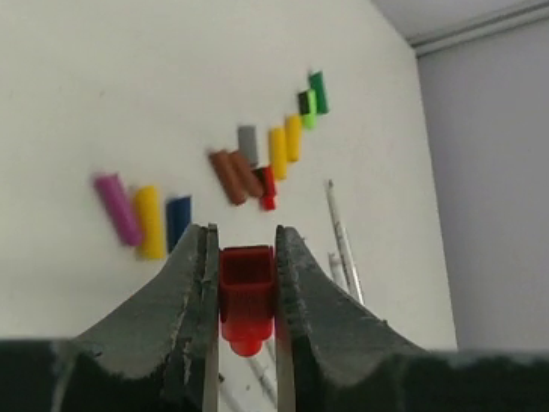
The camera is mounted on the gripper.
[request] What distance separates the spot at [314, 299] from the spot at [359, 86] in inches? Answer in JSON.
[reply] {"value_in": 24.2}
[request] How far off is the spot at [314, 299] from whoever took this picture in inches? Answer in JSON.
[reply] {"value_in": 3.8}
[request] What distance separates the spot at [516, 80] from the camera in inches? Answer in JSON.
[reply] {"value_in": 34.7}
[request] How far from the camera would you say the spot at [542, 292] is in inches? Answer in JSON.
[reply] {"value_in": 32.2}
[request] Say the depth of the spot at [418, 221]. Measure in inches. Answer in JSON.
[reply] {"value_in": 30.6}
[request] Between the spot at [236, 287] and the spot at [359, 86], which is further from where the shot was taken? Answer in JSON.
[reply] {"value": "spot at [359, 86]"}
